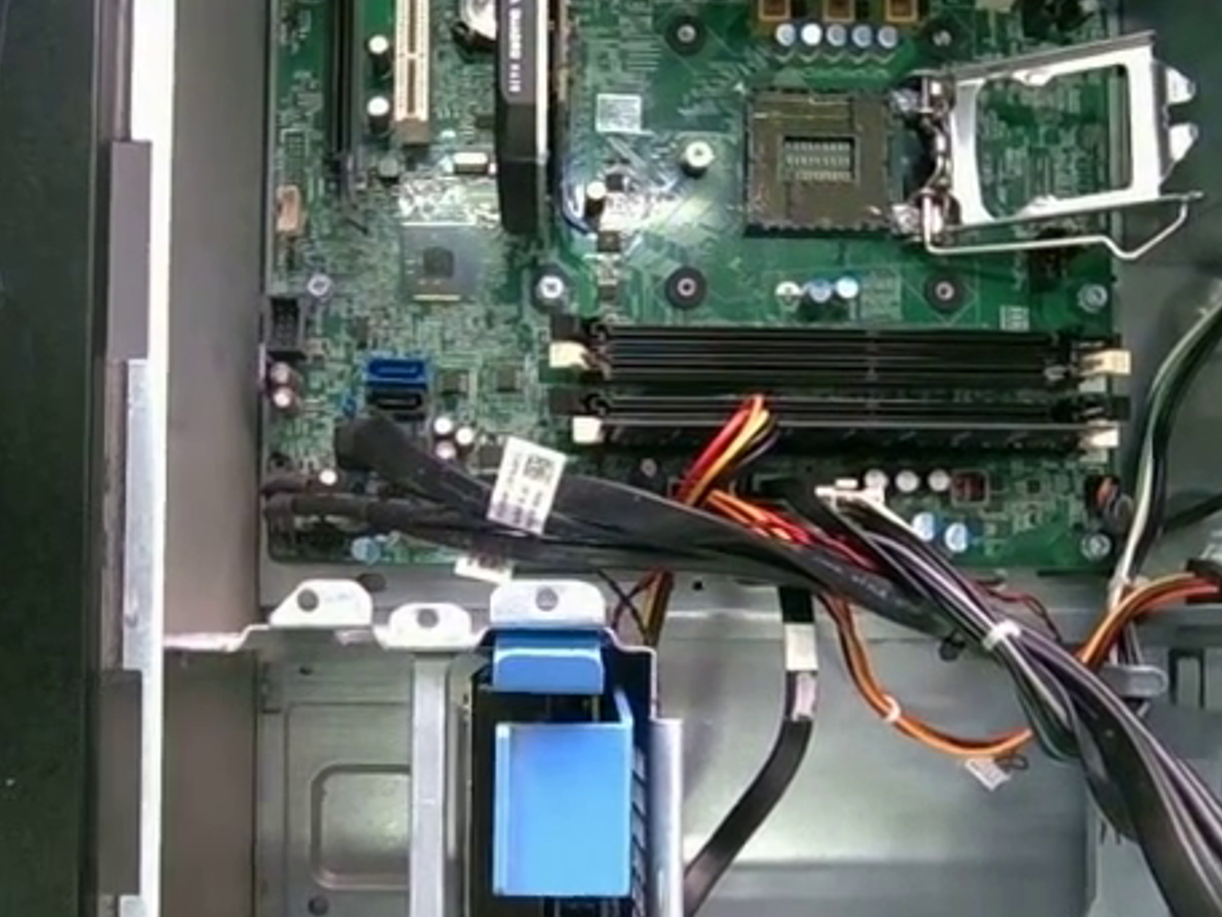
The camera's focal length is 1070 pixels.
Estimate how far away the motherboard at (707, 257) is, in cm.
30.8
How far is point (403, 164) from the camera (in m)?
0.304
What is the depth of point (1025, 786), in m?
0.319
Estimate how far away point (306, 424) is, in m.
0.300
